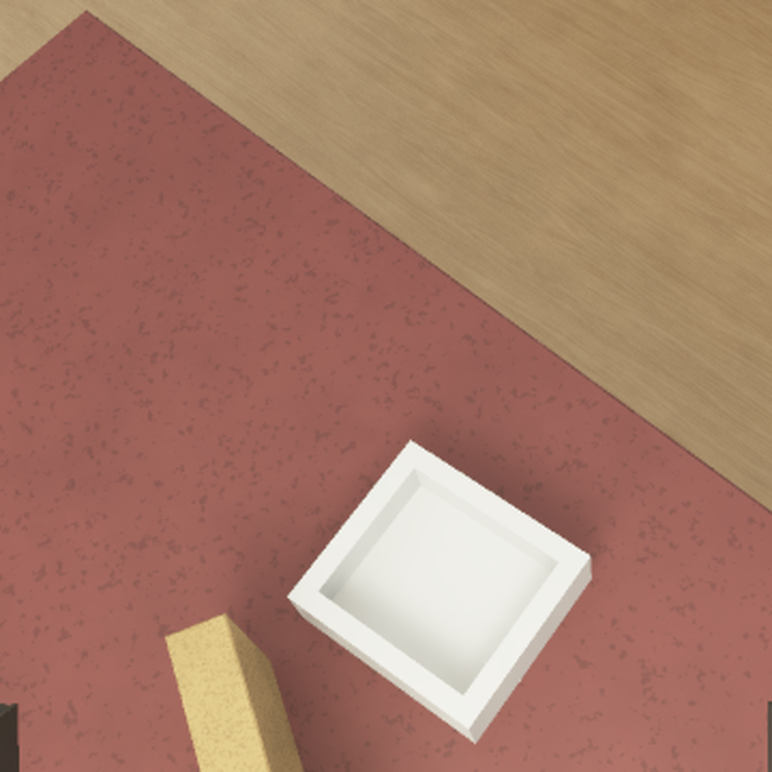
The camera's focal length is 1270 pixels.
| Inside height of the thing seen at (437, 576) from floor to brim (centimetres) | 2 |
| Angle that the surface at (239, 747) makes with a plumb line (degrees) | 90 |
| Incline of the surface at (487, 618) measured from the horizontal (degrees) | 0 |
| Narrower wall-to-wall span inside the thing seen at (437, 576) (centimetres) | 6 |
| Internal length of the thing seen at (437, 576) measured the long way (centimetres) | 7 |
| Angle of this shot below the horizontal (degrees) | 62 |
